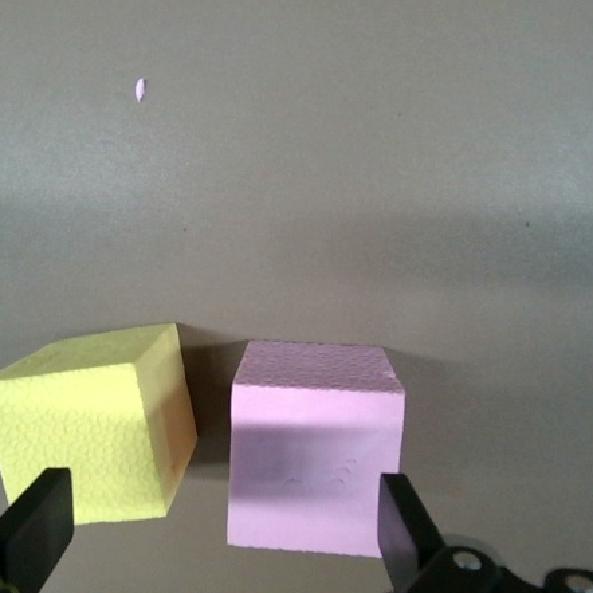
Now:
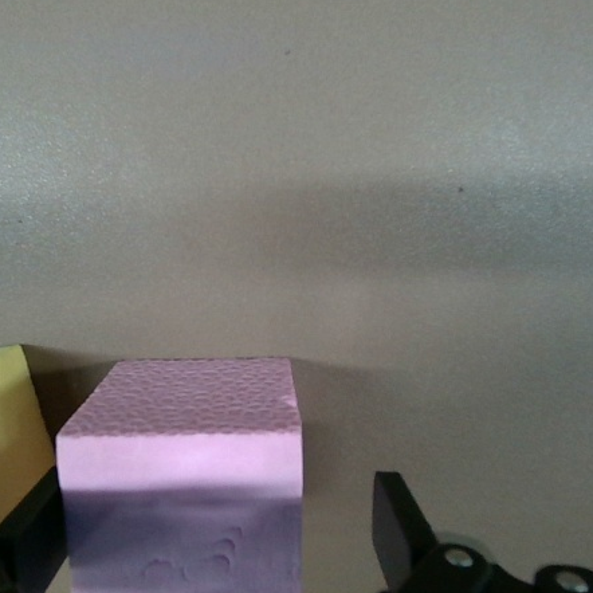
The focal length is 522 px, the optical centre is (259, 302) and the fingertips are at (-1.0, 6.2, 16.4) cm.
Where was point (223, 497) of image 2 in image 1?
[345, 436]
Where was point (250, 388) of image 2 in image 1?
[358, 364]
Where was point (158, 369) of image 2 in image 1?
[283, 348]
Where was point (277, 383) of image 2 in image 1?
[377, 362]
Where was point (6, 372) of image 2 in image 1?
[170, 341]
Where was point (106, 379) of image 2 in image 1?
[246, 351]
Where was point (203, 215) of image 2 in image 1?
[324, 233]
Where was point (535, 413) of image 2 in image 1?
[578, 406]
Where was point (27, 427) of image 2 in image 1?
[179, 383]
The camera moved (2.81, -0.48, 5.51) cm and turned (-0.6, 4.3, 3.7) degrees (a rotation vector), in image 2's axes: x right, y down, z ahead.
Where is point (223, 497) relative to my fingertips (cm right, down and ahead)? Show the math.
In image 1: (345, 436)
Lens distortion: small
With the camera's turn undone = (345, 436) rotated by (0.6, -4.3, -3.7) degrees = (313, 424)
Shift in x = 313 − 223 = 90 px
Pixels from centre = 313 − 259 = 54 px
Depth = (focal length × move right − pixels from centre × move ahead) ÷ shift = (522 × 2.81 − 54 × 5.51) ÷ 90 = (1466.82 − 297.54) ÷ 90 = 1169.28 ÷ 90 = 13.0 cm
Right of the camera = (x − centre x) × depth ÷ focal length = (223 − 259) × 13.0 ÷ 522 = -0.9 cm
Down from the camera = (y − centre y) × depth ÷ focal length = (497 − 302) × 13.0 ÷ 522 = 4.9 cm
Offset = (right, down, depth) − fingertips = (-0.9, 4.9, 13.0) − (-1.0, 6.2, 16.4) = (0.1, -1.3, -3.4) cm
Is that point where the fingertips would close? maybe
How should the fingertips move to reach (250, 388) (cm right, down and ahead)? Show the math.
In image 1: (358, 364)
Lens distortion: small
With the camera's turn undone = (358, 364) rotated by (0.6, -4.3, -3.7) degrees = (321, 353)
Shift in x = 321 − 250 = 71 px
Pixels from centre = 321 − 259 = 62 px
Depth = (focal length × move right − pixels from centre × move ahead) ÷ shift = (522 × 2.81 − 62 × 5.51) ÷ 71 = (1466.82 − 341.62) ÷ 71 = 1125.2 ÷ 71 = 15.8 cm
Right of the camera = (x − centre x) × depth ÷ focal length = (250 − 259) × 15.8 ÷ 522 = -0.3 cm
Down from the camera = (y − centre y) × depth ÷ focal length = (388 − 302) × 15.8 ÷ 522 = 2.6 cm
Offset = (right, down, depth) − fingertips = (-0.3, 2.6, 15.8) − (-1.0, 6.2, 16.4) = (0.7, -3.6, -0.6) cm
Is that point where the fingertips would close? no
